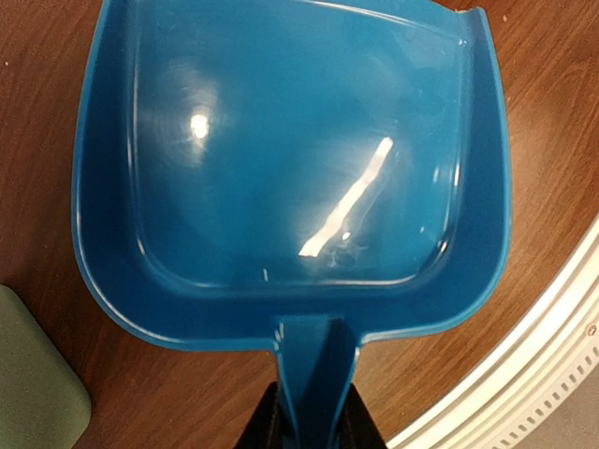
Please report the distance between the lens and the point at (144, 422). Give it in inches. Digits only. 9.3
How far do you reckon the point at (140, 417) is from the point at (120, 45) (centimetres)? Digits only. 30.0
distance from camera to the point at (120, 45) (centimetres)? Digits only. 6.8
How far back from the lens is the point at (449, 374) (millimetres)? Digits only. 205
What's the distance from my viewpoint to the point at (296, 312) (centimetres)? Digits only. 7.9
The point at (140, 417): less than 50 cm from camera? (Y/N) Y
